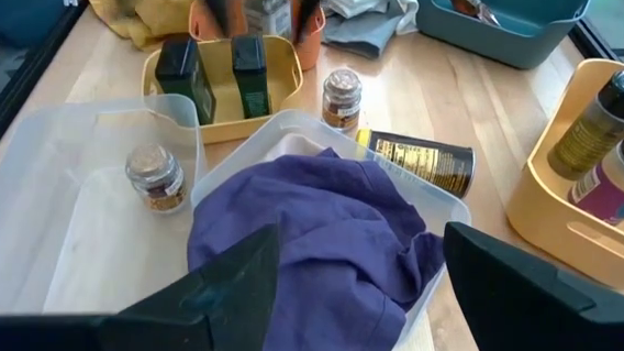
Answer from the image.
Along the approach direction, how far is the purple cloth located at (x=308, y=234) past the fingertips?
around 11.0 centimeters
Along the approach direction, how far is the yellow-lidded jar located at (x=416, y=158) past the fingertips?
around 21.0 centimeters
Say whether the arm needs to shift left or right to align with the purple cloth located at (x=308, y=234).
left
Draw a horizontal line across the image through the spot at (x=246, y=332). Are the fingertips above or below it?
above
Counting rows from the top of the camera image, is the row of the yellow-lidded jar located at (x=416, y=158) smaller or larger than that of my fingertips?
smaller
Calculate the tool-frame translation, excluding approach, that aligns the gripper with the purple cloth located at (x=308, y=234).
left: 2.3 centimeters / down: 6.1 centimeters
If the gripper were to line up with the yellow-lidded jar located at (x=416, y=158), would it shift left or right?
right
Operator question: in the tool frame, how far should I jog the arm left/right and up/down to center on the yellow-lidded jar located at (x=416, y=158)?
right: 7.0 centimeters / down: 4.0 centimeters
